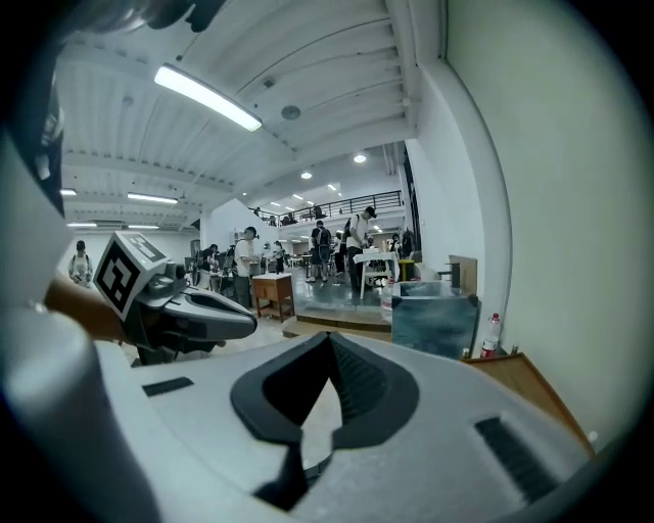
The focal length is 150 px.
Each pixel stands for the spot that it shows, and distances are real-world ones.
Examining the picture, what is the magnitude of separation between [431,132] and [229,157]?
309.4cm

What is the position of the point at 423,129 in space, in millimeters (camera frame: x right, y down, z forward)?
(1133, -1504, 1359)

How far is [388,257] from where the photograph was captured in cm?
223.6

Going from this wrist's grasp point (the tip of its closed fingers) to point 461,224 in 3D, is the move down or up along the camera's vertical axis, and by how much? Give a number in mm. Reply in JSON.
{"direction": "up", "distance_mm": 283}

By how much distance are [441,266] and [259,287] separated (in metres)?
2.83

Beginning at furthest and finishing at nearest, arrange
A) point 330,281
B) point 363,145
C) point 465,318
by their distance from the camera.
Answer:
1. point 330,281
2. point 363,145
3. point 465,318

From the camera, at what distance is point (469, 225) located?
0.81 m

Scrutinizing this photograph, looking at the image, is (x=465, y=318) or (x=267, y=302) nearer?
(x=465, y=318)

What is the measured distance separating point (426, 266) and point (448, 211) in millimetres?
1497

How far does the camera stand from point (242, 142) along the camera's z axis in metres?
1.93

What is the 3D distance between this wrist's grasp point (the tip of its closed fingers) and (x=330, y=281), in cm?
423.1

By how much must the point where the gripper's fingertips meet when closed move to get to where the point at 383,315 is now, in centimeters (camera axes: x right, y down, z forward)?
(71.6, 73.8, 174.8)

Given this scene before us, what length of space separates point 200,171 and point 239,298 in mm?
2867

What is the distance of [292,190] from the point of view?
637.9cm

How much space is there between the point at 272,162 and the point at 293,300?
8.948 feet

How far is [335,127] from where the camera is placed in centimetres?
190.4

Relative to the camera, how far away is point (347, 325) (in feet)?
6.37

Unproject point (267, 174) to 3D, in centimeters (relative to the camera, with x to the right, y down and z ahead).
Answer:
(-123.8, -160.7, 274.8)

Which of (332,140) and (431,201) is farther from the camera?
(332,140)

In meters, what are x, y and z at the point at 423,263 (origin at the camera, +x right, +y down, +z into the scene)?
(1.854, 0.171, 2.735)

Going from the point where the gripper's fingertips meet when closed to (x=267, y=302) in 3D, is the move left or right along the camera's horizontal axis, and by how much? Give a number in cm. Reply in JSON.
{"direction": "left", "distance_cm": 127.6}

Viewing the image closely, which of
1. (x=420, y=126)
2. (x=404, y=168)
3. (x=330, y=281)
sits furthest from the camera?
(x=404, y=168)

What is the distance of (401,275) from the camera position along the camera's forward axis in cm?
298.5

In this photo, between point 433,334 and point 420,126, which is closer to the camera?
point 433,334

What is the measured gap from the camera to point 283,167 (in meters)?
2.58

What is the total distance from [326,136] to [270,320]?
3.32 m

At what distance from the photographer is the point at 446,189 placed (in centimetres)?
117.3
